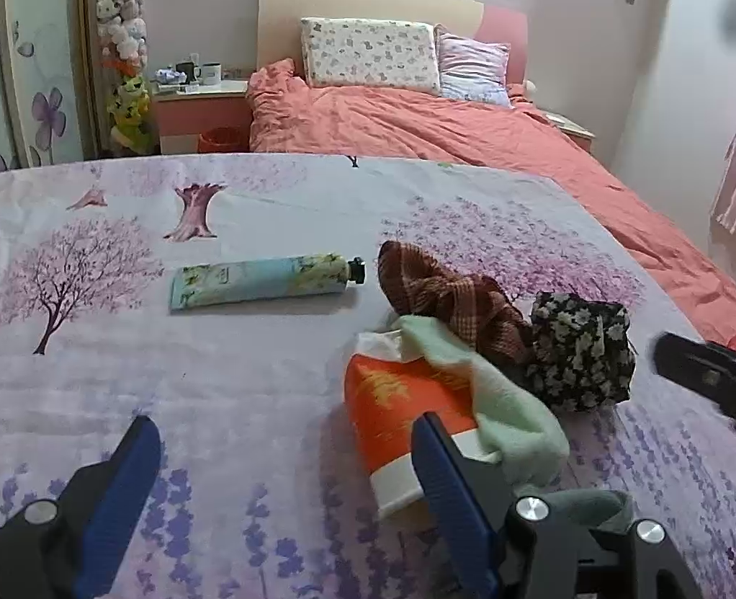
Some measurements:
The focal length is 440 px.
Which of the two, point (32, 373) or point (144, 581), is further from the camera?
=> point (32, 373)
What's the distance from my viewpoint to point (147, 326)? I need it in cm. Round it. Number only.
=> 22
Of point (6, 268) and point (430, 476), is the latter farther from the camera?
=> No.
Point (581, 285) vs point (302, 71): is the first one farther from the camera?
=> No.
distance point (32, 373) and point (302, 71)
I need it in cm. Round it. Number only.
=> 202
what's the real distance point (144, 581) to point (6, 268)
I need it in cm. Round it. Number only.
=> 25
Distance from point (581, 285) to point (147, 326)? I need it in cm. Round it. Number only.
=> 32
